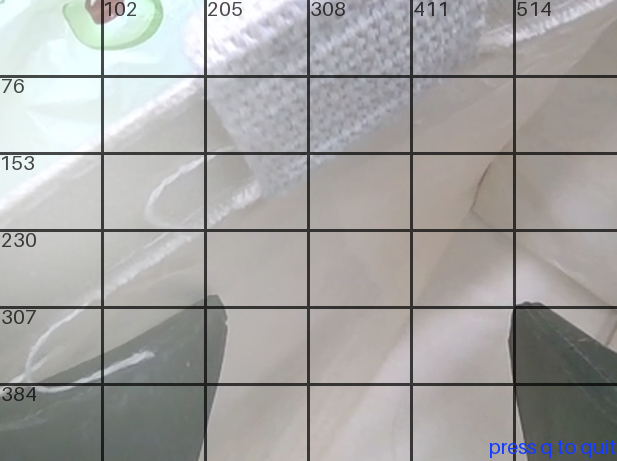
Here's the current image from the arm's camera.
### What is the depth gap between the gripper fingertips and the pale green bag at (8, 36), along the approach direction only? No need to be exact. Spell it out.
one hundred twenty-one millimetres

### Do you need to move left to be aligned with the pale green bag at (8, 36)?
yes

